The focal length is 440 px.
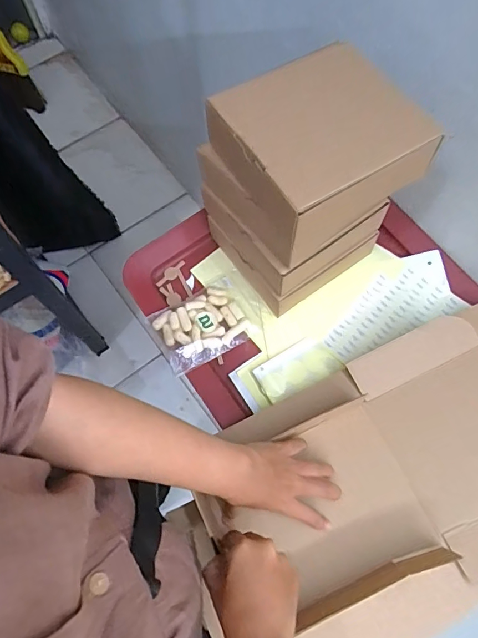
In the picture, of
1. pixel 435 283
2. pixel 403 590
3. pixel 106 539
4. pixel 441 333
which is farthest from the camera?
pixel 435 283

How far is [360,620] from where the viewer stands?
0.44 meters

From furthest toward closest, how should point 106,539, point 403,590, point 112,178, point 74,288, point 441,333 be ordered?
point 112,178 → point 74,288 → point 441,333 → point 403,590 → point 106,539

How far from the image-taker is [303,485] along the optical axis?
44.1 cm

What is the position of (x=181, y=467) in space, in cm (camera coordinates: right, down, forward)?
(-4.5, 11.6, 34.0)

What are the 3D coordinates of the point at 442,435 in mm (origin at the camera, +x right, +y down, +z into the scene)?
(226, 129, 486)

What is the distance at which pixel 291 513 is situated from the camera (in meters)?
0.44

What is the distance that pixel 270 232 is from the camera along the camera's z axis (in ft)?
1.51

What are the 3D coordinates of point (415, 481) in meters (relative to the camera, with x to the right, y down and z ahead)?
(0.194, 0.179, 0.480)

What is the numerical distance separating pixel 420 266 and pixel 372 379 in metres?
0.18

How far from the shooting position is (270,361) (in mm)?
552

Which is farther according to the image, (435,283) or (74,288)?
(74,288)

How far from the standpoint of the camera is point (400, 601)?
17.44 inches

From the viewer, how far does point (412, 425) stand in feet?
1.62

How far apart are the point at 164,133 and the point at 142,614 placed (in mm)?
1527

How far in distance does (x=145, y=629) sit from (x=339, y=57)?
1.582 ft

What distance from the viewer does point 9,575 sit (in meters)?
0.17

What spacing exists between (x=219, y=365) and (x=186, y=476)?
8.96 inches

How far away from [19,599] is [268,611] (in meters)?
0.23

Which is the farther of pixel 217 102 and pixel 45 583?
pixel 217 102

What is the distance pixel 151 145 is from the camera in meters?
1.63

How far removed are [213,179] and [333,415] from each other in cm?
30.1

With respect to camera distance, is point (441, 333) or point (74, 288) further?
point (74, 288)
